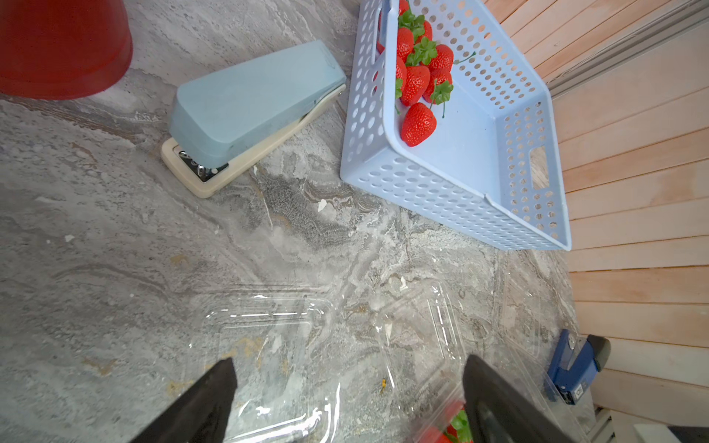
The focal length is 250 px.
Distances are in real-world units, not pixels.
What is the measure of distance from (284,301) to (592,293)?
0.732m

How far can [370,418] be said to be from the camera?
0.214 meters

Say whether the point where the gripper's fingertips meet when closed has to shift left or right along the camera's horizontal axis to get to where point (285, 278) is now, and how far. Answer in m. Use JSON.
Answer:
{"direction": "left", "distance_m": 0.049}

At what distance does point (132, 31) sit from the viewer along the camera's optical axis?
0.545 feet

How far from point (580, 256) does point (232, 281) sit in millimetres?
769

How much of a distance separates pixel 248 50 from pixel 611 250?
2.561 feet

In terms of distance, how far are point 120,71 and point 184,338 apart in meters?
0.161

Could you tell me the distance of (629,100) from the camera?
546 mm

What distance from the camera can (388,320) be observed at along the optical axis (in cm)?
24.3

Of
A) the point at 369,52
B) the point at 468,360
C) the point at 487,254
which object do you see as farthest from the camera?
the point at 487,254

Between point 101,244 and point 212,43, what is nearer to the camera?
point 101,244

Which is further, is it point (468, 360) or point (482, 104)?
point (482, 104)

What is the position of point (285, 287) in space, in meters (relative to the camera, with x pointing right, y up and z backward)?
(-0.049, -0.045, -0.193)

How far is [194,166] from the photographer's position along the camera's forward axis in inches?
6.38

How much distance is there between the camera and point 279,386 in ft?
0.587

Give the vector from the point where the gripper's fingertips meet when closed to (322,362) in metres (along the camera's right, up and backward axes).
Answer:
(-0.021, -0.051, -0.104)

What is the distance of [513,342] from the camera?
36.4cm

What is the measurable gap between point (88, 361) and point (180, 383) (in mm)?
46

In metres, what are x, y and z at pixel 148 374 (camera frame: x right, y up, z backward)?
(-0.114, -0.079, -0.142)

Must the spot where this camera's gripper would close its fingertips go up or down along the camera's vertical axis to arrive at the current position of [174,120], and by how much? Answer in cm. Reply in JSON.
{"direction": "up", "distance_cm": 9.9}

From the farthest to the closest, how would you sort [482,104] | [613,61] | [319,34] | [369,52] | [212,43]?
[613,61] > [482,104] > [319,34] > [369,52] > [212,43]

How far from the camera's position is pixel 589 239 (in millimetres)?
586

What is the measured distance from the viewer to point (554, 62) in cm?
59.3

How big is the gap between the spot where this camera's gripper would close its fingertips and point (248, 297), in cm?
10.9

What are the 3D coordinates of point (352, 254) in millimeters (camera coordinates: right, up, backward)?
(4, -25, -233)

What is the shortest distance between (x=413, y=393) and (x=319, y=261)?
15.8cm

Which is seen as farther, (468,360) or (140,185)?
(140,185)
